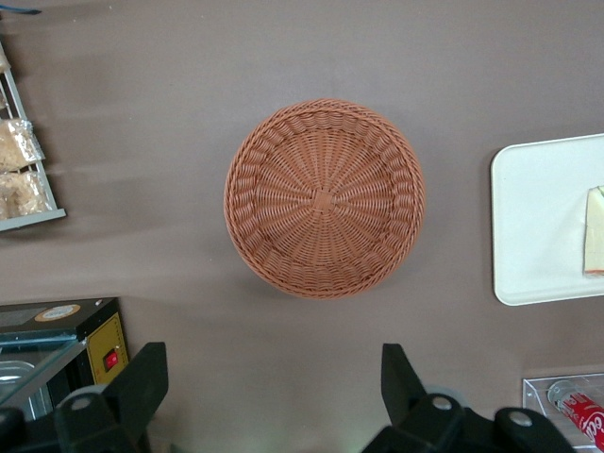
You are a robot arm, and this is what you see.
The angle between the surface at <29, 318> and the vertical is 1°.
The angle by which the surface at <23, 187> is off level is 14°.
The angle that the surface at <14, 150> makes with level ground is 12°.
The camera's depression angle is 79°.
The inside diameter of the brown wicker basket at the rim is 10.8 inches.
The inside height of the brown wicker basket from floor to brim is 1.9 inches.
